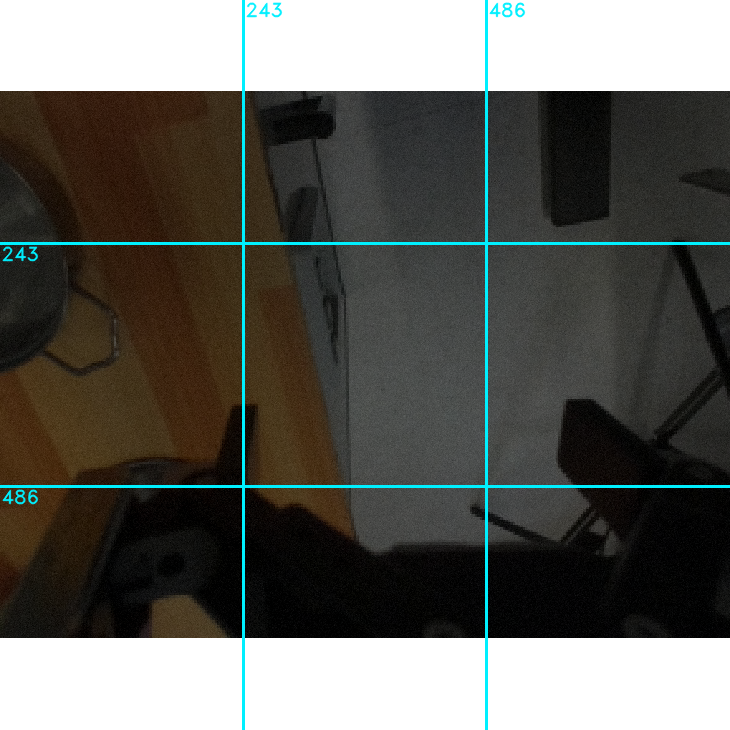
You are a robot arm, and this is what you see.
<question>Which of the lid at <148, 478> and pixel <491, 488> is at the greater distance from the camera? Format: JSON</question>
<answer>{"result": "pixel <491, 488>"}</answer>
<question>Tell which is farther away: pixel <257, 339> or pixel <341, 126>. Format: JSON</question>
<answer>{"result": "pixel <341, 126>"}</answer>
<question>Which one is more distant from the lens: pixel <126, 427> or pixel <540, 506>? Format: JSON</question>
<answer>{"result": "pixel <540, 506>"}</answer>
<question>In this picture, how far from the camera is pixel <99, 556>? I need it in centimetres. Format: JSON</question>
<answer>{"result_cm": 8.7}</answer>
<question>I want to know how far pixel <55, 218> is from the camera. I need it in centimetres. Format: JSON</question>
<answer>{"result_cm": 20.5}</answer>
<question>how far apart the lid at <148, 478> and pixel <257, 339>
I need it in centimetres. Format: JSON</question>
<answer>{"result_cm": 9.3}</answer>
